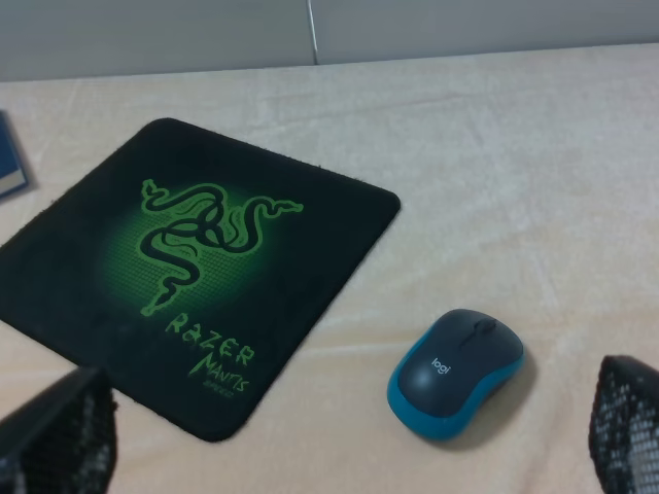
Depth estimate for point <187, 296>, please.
18.7 inches
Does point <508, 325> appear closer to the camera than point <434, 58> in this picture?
yes
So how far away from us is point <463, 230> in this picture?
19.5 inches
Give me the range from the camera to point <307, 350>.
17.1 inches
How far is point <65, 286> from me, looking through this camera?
19.5 inches
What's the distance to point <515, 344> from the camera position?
15.5 inches
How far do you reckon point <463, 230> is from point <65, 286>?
12.6 inches
